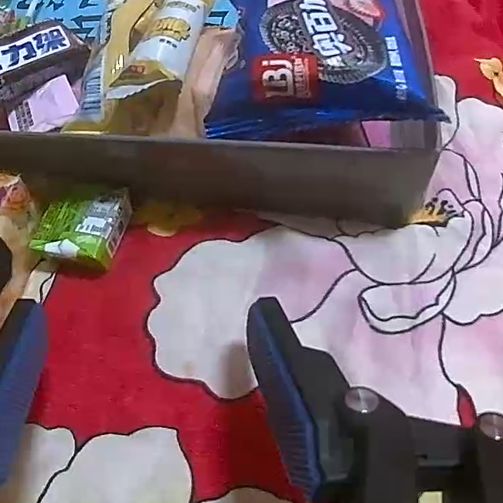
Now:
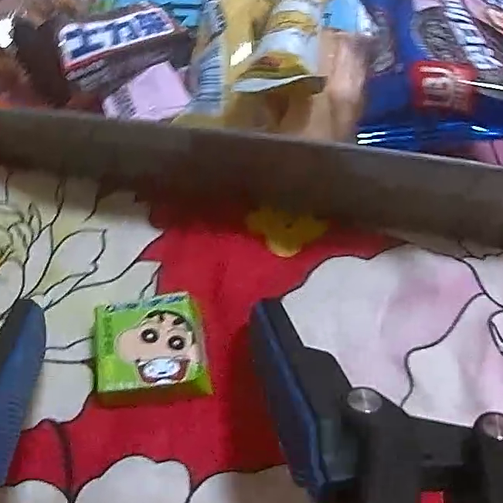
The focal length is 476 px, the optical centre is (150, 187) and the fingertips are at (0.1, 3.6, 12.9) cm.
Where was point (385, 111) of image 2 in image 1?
[228, 106]
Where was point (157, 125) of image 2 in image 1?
[44, 135]
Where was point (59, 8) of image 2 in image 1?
out of view
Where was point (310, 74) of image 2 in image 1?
[168, 77]
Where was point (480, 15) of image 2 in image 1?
[339, 2]
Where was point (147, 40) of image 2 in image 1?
[44, 57]
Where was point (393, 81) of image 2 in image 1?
[238, 77]
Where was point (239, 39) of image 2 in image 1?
[119, 50]
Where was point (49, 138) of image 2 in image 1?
out of view
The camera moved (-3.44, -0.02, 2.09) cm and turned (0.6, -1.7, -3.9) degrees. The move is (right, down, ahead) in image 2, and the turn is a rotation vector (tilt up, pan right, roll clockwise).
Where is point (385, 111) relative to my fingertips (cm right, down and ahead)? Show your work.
In image 1: (228, 106)
Lens distortion: too large to triangulate
Estimated depth ≈ 11.5 cm
Right of the camera ≈ 6.3 cm
Down from the camera ≈ -2.0 cm
From the fingertips = (right, down, depth) - fingertips = (6.3, -2.0, 11.5) - (0.1, 3.6, 12.9) = (6.2, -5.6, -1.4) cm
Between the fingers? no
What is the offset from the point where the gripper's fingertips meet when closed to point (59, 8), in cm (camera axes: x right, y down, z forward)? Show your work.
In image 1: out of view, so can't triangulate
Estimated depth ≈ 20.8 cm
Right of the camera ≈ -4.3 cm
Down from the camera ≈ -8.3 cm
From the fingertips = (right, down, depth) - fingertips = (-4.3, -8.3, 20.8) - (0.1, 3.6, 12.9) = (-4.4, -11.9, 7.9) cm
Between the fingers? no
